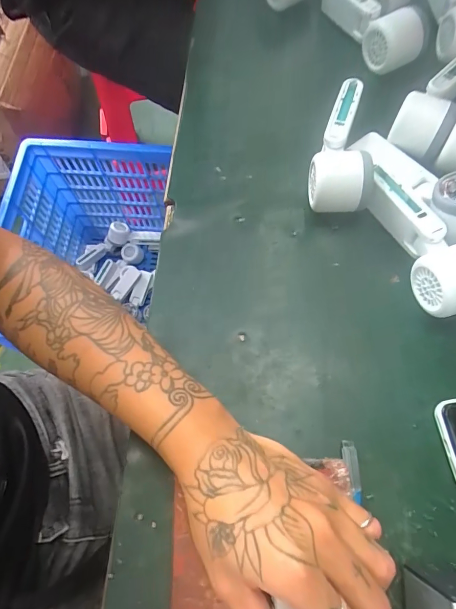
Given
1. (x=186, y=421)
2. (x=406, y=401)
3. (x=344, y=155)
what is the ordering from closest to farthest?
(x=186, y=421)
(x=406, y=401)
(x=344, y=155)

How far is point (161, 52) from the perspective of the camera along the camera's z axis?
647mm

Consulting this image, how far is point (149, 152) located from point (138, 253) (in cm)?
39.4

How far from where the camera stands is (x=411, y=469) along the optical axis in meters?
0.320

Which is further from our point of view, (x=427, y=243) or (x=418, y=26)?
(x=418, y=26)

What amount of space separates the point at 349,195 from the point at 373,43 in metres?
0.218

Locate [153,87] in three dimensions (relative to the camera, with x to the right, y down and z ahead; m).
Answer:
(-0.149, -0.431, 0.758)

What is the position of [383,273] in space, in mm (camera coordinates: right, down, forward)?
(157, -31, 386)

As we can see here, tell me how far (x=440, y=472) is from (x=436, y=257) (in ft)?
0.605

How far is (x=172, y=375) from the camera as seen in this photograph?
0.926 feet

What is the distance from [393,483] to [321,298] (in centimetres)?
17.4

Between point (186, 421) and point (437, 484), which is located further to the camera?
point (437, 484)

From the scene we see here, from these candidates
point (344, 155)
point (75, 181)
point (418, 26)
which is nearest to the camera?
point (344, 155)

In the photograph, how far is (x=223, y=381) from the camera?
1.150 ft

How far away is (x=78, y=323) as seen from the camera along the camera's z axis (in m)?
0.292

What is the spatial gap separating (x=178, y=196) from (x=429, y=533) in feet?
1.264

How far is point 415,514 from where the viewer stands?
306 mm

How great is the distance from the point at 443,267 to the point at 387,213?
79mm

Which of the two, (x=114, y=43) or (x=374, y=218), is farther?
(x=114, y=43)

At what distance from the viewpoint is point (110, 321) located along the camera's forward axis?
0.298 metres

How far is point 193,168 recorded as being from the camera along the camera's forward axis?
17.75 inches

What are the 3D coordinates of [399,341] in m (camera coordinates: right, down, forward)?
(0.165, 0.035, 0.368)

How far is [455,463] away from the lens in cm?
31.4
